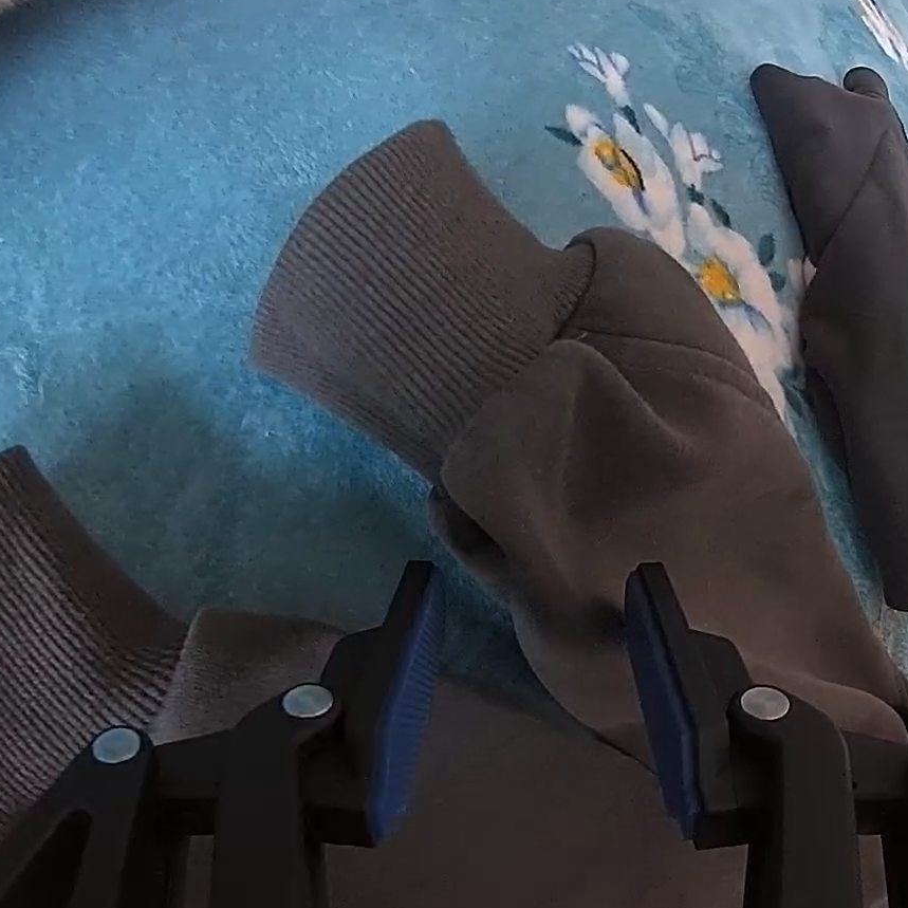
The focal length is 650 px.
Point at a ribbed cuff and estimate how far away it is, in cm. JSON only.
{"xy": [408, 296], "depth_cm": 11.7}
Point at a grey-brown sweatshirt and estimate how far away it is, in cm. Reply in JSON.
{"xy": [584, 420], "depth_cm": 12.4}
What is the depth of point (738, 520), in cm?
14.1
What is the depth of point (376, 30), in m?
0.184
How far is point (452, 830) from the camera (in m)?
0.138
